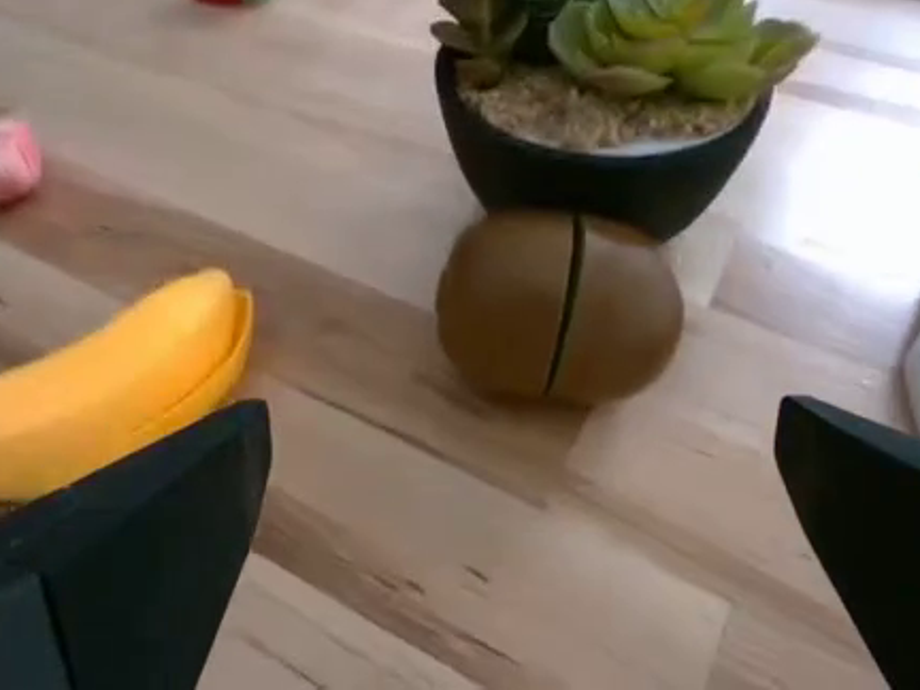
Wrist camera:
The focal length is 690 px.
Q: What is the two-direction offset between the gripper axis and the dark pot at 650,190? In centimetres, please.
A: right by 3.8 cm, then up by 2.0 cm
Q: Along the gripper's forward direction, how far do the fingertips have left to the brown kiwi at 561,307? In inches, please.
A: 2.5 in
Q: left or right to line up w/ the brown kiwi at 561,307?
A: right
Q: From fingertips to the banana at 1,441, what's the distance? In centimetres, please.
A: 13.4 cm
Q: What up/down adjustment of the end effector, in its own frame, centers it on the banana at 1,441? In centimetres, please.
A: down by 3.1 cm
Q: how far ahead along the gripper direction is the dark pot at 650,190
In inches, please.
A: 3.5 in
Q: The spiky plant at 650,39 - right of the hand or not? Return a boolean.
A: true
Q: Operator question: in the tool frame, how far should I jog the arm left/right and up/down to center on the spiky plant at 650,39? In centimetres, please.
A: right by 3.7 cm, then up by 5.8 cm
